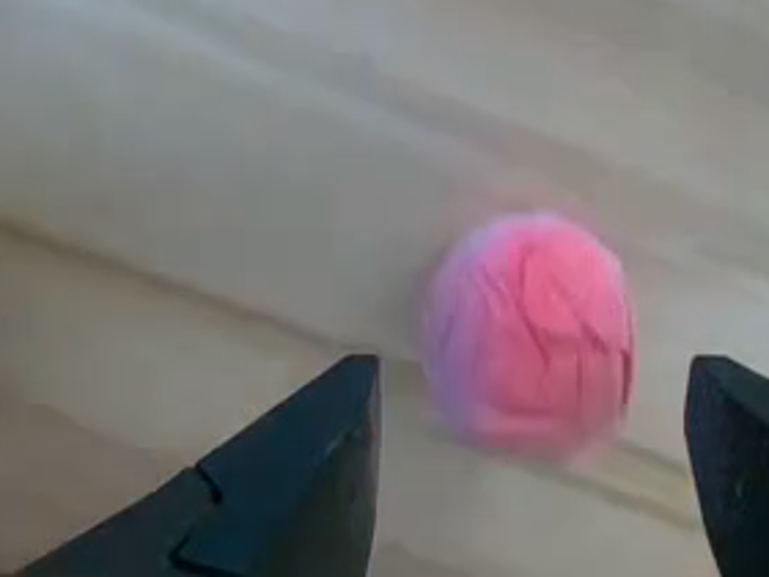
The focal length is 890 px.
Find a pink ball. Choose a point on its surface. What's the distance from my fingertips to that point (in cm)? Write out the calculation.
Where the fingertips would meet: at (553, 401), depth ≈ 11.0 cm
Pink ball: at (528, 328), depth ≈ 10.6 cm
Forward = object depth - fingertip depth = 10.6 - 11.0 = -0.4 cm
Right of the fingertips ≈ -0.3 cm
Down from the fingertips ≈ -0.9 cm
Straight-line distance = √(forward² + right² + down²) = √((-0.4)² + (-0.3)² + (-0.9)²) = 1.0 cm
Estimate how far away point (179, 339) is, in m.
0.135
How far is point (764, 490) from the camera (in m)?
0.085
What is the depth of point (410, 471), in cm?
14.5
